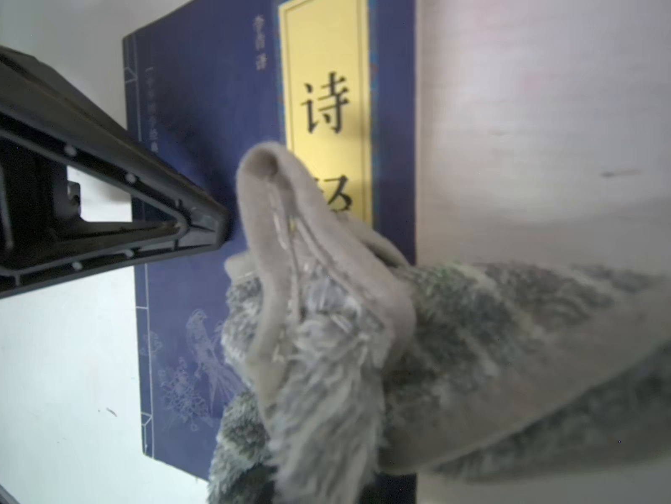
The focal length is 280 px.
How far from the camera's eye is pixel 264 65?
101 mm

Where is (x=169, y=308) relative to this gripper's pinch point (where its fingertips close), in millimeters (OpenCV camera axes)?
(-70, -26, 31)

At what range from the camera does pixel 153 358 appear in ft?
0.434

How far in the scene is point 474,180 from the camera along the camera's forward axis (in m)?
0.082

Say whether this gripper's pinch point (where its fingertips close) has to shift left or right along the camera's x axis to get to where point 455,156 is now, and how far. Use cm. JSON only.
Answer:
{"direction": "right", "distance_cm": 4.1}

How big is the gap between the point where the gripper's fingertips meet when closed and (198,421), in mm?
66

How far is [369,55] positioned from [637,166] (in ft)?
0.240

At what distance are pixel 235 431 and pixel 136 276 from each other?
104mm

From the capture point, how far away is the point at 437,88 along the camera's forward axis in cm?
8.3

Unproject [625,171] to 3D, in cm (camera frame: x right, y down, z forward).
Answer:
(6.8, -1.8, 7.3)

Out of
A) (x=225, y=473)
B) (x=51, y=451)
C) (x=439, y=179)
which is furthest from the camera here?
(x=51, y=451)

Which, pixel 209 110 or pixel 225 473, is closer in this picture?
pixel 225 473

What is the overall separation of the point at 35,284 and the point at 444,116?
136 mm

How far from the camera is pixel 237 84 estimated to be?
0.343 feet

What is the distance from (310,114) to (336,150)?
15mm

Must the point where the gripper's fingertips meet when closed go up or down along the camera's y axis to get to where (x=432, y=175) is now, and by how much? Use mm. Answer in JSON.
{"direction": "up", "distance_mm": 71}

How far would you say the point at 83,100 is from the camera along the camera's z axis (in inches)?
3.42

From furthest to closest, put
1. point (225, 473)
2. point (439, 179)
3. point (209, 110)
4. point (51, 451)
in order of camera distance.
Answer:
point (51, 451)
point (209, 110)
point (439, 179)
point (225, 473)

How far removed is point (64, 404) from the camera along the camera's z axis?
0.560 feet

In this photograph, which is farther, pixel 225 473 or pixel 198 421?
pixel 198 421

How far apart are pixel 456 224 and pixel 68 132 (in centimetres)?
11.4

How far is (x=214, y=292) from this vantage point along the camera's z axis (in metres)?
0.115

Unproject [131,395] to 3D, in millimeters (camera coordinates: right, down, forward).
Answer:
(-111, 72, 144)

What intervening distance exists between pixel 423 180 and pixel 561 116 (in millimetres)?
34

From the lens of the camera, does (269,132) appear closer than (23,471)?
Yes

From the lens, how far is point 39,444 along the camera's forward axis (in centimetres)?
18.7

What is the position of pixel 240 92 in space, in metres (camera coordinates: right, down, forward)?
(-0.037, -0.057, 0.105)
